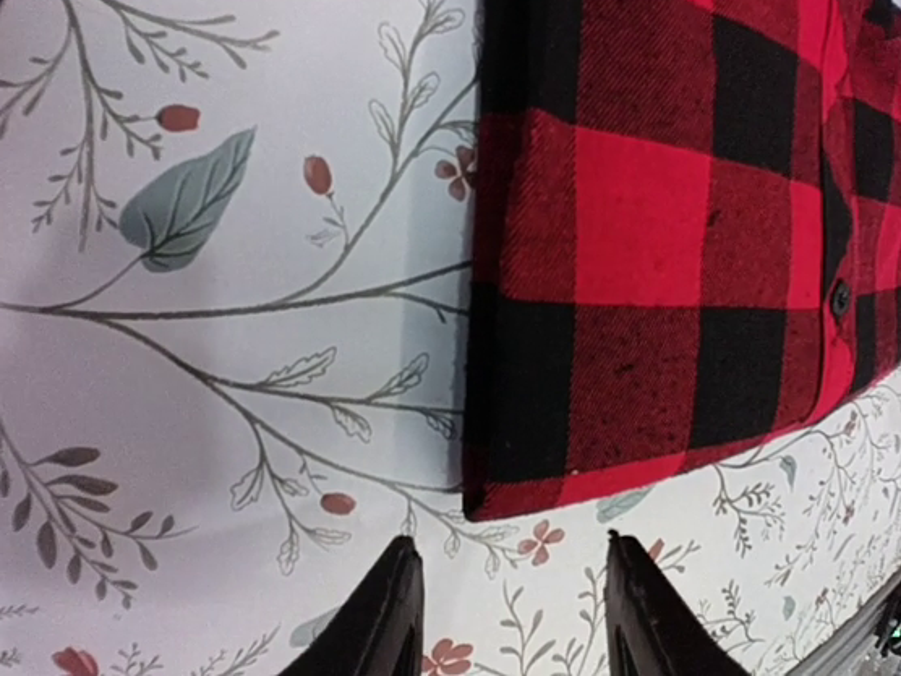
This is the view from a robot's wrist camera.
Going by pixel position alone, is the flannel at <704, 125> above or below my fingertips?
above
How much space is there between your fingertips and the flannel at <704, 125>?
10.8 cm
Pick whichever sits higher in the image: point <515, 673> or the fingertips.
the fingertips
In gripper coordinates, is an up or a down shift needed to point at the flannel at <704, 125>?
up
